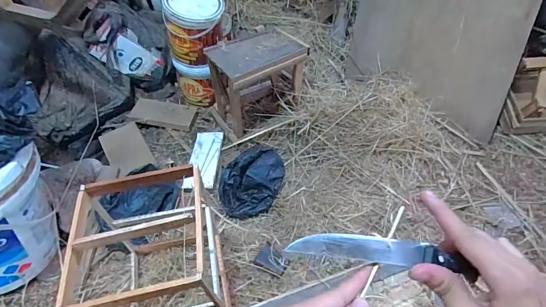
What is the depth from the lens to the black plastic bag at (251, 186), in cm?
101.4
